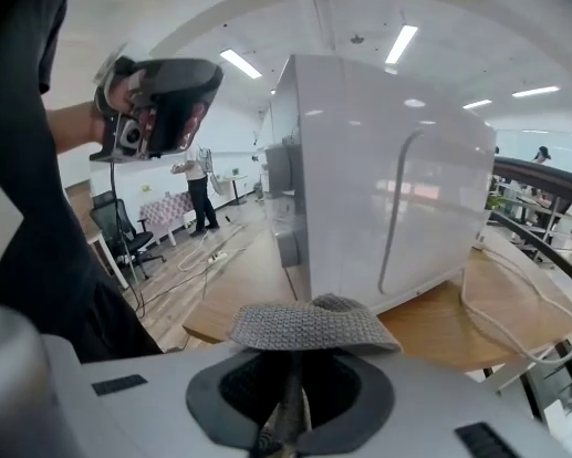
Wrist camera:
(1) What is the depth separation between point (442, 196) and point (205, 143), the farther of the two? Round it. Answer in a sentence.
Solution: Point (205, 143) is farther by 3.6 metres.
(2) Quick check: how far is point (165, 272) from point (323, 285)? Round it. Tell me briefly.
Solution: ~2.4 metres
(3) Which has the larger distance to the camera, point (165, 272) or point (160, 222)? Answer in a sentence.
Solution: Point (160, 222) sits farther back.
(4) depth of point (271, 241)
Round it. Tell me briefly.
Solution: About 0.4 metres from the camera.
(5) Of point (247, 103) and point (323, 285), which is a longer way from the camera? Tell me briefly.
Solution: Looks like point (247, 103).
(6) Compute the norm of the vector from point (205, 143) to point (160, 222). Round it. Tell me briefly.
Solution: 2.3 metres
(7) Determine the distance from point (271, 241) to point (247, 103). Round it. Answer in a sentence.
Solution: My estimate is 5.9 metres.
